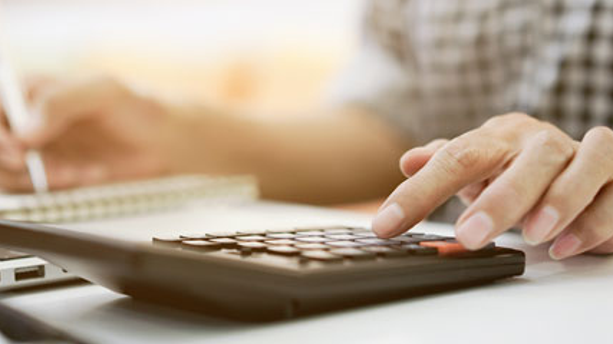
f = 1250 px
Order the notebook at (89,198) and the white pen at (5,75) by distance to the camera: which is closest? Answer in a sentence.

Between the white pen at (5,75) and the notebook at (89,198), the nearer to the camera turns out to be the notebook.

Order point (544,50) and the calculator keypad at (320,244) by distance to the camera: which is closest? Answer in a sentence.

Between the calculator keypad at (320,244) and point (544,50), the nearer to the camera turns out to be the calculator keypad at (320,244).

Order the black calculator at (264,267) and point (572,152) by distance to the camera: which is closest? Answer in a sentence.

Between point (572,152) and the black calculator at (264,267), the nearer to the camera turns out to be the black calculator at (264,267).

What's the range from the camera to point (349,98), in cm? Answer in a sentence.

In this image, the depth of point (349,98) is roughly 97.9 cm.

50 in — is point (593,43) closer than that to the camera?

yes

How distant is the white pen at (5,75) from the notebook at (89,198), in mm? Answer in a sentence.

The distance separating the notebook at (89,198) and the white pen at (5,75) is roughly 164 mm.

